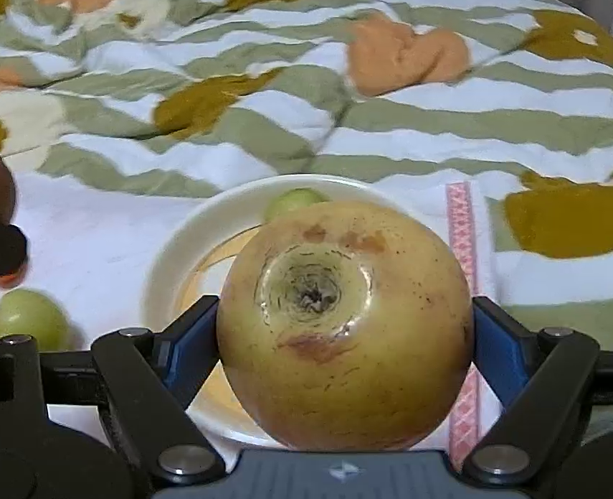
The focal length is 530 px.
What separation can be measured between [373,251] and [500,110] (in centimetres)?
74.4

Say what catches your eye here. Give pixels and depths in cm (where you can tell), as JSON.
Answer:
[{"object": "striped flowered quilt", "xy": [263, 81]}, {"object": "large yellow apple", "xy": [345, 325], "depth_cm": 10.6}]

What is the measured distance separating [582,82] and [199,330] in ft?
2.849

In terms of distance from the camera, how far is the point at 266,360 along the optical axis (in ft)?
0.360

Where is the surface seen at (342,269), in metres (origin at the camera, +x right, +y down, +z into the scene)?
(0.007, 0.004, 0.112)

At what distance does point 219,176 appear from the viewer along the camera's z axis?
0.666 metres

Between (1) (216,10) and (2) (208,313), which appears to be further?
(1) (216,10)

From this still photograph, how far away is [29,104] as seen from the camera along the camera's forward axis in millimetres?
814

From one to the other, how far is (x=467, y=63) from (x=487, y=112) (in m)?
0.128

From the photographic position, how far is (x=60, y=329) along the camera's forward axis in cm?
32.0

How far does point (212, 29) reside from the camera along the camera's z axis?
3.217 feet

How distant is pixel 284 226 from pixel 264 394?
0.038 metres

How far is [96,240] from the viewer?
40.5 cm

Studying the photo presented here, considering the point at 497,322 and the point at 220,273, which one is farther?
the point at 220,273

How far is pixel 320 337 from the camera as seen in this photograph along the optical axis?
4.18 inches

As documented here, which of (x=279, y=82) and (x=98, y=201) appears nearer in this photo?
(x=98, y=201)

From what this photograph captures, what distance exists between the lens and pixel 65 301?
368 mm

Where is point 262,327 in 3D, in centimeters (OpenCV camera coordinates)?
(-0.9, 1.6, 11.1)
